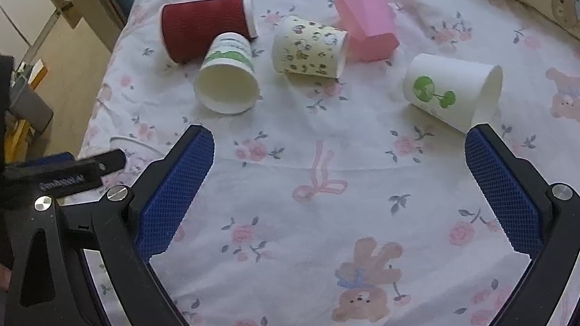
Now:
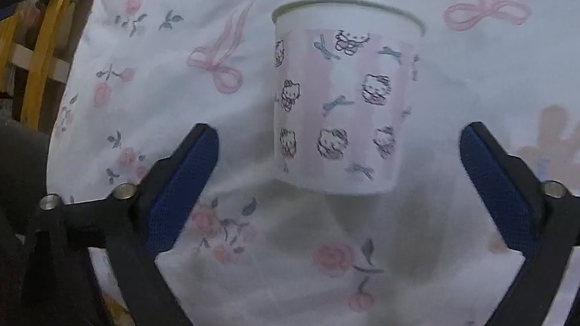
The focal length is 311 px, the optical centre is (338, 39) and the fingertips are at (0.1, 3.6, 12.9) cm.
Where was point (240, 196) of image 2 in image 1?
[190, 298]
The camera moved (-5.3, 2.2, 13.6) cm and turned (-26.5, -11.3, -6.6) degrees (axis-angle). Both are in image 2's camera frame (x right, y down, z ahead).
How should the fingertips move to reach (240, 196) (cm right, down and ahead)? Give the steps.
Match in image 1: (190, 298)
Lens distortion: too large to triangulate
Estimated depth ~ 15.1 cm
Right of the camera ~ -5.5 cm
Down from the camera ~ 8.8 cm
From the fingertips = (right, down, depth) - fingertips = (-5.5, 8.8, 15.1) - (0.1, 3.6, 12.9) = (-5.6, 5.2, 2.2) cm
Between the fingers? no
